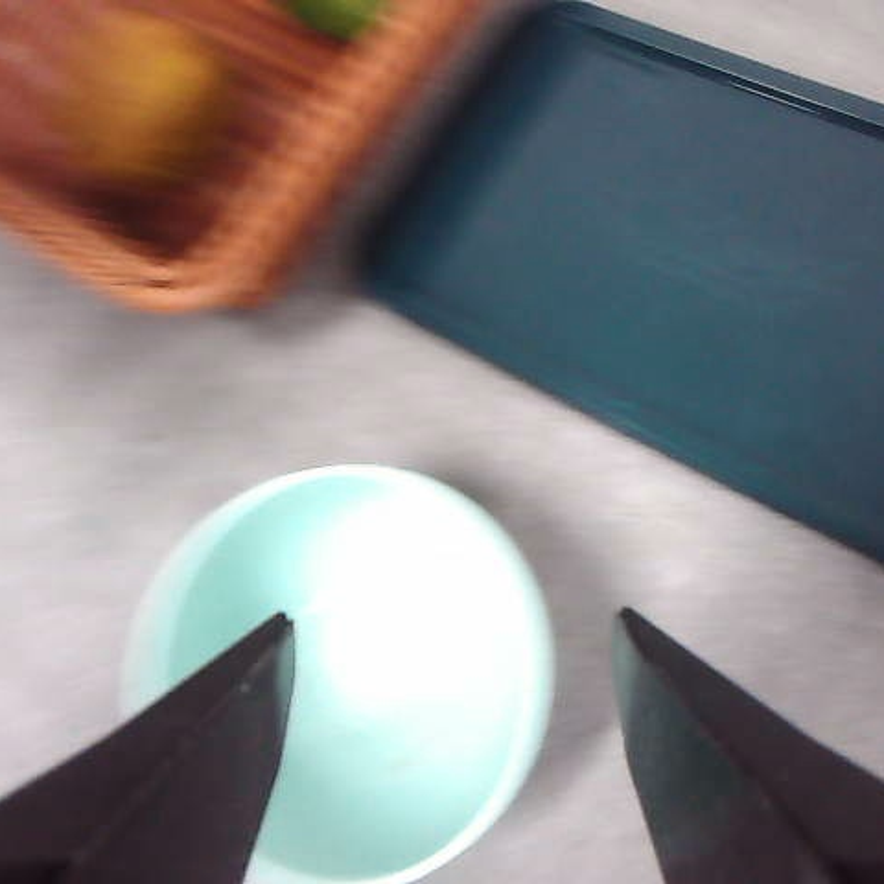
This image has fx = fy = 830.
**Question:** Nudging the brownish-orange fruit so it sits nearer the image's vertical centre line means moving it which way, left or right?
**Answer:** right

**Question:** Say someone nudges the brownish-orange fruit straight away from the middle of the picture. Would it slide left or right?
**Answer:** left

